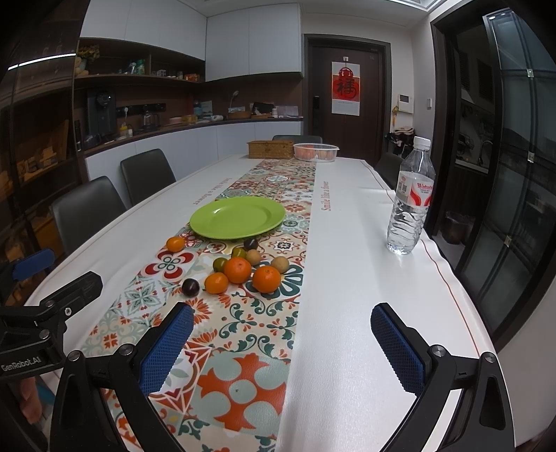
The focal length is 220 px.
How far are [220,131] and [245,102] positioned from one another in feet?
1.583

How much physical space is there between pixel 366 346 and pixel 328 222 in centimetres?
32.2

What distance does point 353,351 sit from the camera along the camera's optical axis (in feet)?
0.691

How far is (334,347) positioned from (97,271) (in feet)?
1.527

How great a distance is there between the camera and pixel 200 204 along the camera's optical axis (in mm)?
622

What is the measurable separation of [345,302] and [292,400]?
15.7 centimetres

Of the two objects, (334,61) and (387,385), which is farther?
(334,61)

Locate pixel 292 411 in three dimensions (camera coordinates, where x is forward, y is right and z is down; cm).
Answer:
(15.1, 1.3, 17.7)

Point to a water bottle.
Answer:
[411,198]

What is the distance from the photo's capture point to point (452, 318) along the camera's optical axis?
22.6 cm

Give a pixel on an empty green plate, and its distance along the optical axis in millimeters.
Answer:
(238, 217), 518 millimeters

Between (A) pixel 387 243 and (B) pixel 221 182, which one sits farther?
(B) pixel 221 182

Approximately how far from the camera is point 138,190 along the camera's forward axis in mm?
1070

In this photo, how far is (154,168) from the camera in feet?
3.930

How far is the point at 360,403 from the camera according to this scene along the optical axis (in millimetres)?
151

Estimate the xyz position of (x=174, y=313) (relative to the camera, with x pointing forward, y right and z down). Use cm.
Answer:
(9.2, -5.2, 4.3)

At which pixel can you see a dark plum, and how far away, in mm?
(190, 287), 287 mm

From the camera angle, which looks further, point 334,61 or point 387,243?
point 334,61

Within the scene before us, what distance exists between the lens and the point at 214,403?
0.511 feet

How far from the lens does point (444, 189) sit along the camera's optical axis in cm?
158.7
